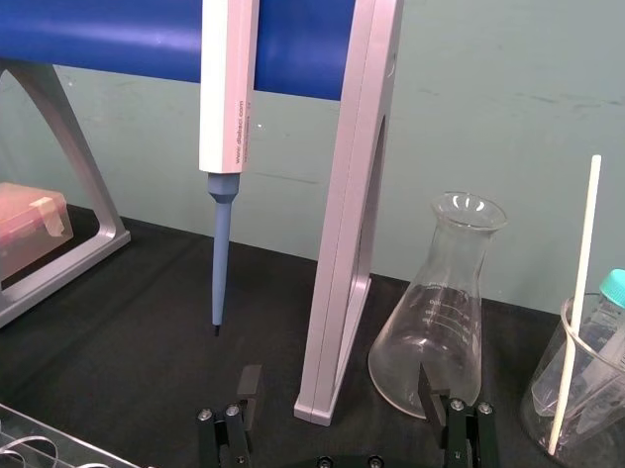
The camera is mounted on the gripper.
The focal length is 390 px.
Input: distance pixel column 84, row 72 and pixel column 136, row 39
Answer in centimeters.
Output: 62.0 centimetres
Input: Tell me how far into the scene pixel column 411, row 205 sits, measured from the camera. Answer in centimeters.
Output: 64.2 centimetres
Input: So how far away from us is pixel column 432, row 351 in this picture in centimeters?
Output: 24.3 centimetres
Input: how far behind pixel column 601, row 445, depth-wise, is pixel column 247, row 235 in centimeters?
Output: 56.4 centimetres
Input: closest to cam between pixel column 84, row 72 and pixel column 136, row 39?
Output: pixel column 136, row 39
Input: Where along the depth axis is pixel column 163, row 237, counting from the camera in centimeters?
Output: 46.1 centimetres
